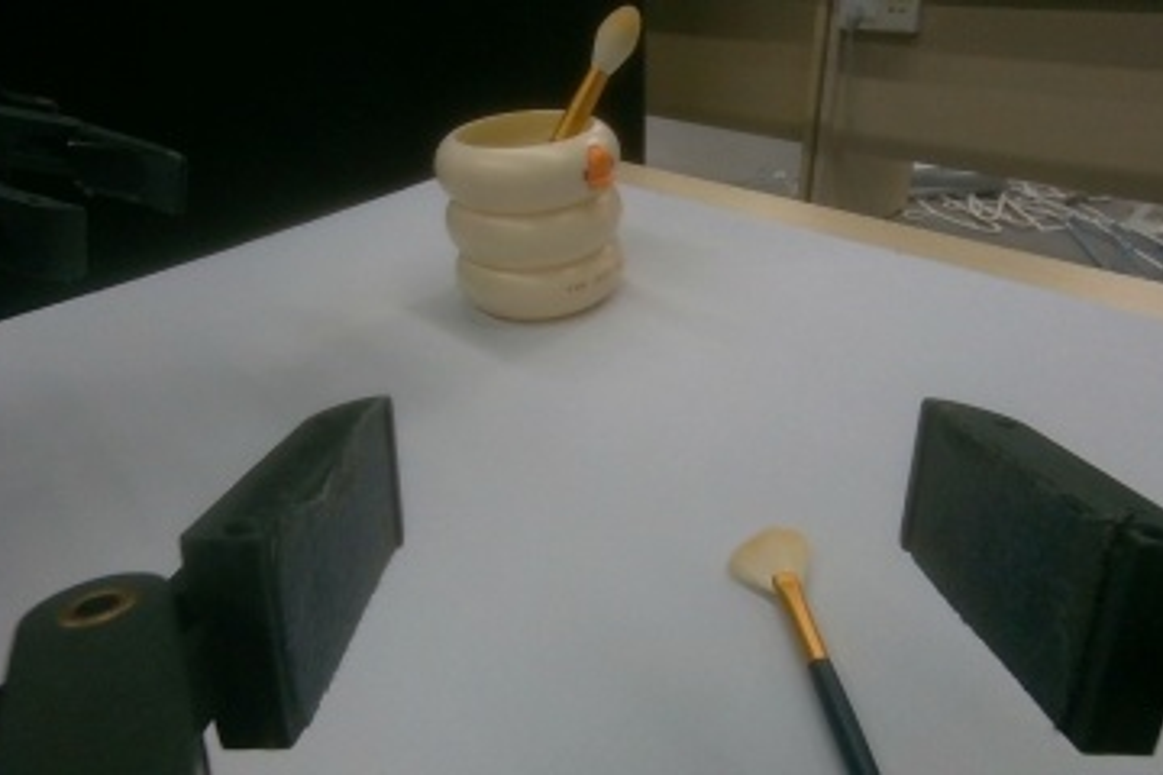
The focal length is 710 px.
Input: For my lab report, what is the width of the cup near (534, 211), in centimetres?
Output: Best guess: 9.6 cm.
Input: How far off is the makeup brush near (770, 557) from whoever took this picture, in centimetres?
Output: It's 24.6 cm away.
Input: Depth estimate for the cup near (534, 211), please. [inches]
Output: The cup near (534, 211) sits about 14.5 in away.
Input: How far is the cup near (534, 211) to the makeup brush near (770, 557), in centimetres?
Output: Just about 21.6 cm.
